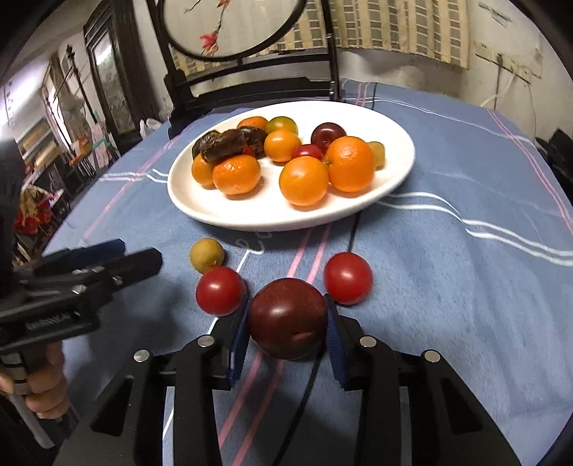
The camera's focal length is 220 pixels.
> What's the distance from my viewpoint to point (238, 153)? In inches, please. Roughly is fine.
roughly 7 inches
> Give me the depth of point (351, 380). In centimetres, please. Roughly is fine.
roughly 6 centimetres
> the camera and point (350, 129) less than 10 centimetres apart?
no
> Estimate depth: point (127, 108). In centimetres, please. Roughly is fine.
roughly 101 centimetres
